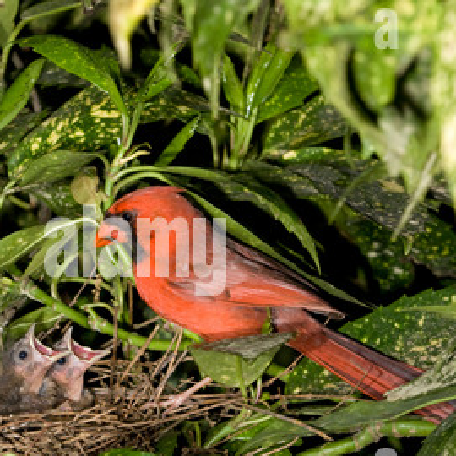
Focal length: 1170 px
the red bird at (235, 291) distance from lens	60.3 cm
the spot at (279, 100) z distance from camera	57.9 cm
viewer distance to the nest	59.5 cm
depth at the green leaf at (353, 418)	49.6 cm
the variegated leaf at (95, 124) observed depth	55.7 cm
spatial distance the variegated leaf at (95, 124) to the red bird at (235, 291)	11.7 cm
